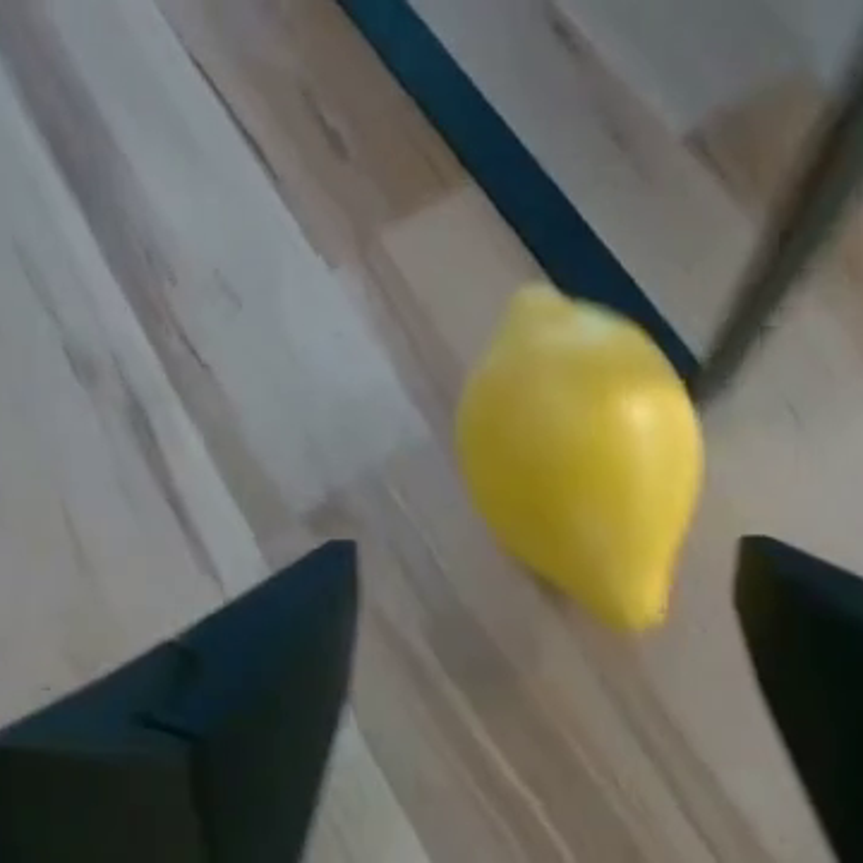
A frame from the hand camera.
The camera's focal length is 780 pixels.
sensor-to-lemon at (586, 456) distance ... 12 cm
